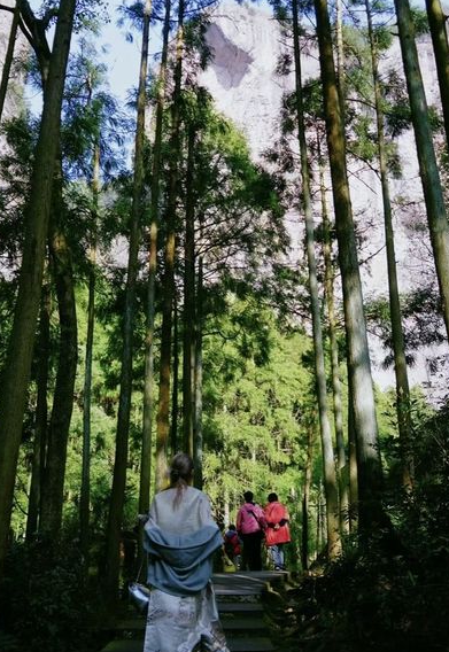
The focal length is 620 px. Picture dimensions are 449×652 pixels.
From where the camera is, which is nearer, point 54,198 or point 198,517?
point 198,517

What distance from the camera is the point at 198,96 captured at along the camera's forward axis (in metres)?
13.2

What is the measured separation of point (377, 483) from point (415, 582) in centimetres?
134

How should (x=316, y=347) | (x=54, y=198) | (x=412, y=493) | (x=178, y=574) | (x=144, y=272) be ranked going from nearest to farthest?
(x=178, y=574) → (x=412, y=493) → (x=54, y=198) → (x=316, y=347) → (x=144, y=272)

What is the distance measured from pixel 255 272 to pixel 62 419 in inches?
365

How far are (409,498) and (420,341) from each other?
34.7ft

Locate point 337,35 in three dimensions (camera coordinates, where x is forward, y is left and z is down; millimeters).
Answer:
(13448, -2563, -6587)

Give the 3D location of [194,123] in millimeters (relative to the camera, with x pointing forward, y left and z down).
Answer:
(13903, 688, -4716)

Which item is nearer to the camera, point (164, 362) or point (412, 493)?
point (412, 493)

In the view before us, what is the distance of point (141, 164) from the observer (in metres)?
10.0

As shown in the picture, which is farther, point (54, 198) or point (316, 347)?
point (316, 347)

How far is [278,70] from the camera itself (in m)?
13.2

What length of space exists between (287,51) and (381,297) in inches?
305

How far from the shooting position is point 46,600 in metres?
5.14

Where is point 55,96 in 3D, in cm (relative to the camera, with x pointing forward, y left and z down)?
(445, 128, -173)

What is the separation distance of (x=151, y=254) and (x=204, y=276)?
195 inches

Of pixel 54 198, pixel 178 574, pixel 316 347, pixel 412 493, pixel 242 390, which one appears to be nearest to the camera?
pixel 178 574

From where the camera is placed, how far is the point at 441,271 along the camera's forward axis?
513cm

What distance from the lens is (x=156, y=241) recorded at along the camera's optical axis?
37.8ft

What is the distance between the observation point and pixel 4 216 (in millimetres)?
11562

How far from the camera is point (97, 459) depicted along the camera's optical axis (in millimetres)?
23198

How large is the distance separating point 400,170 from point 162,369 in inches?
304

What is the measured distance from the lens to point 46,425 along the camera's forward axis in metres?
12.4
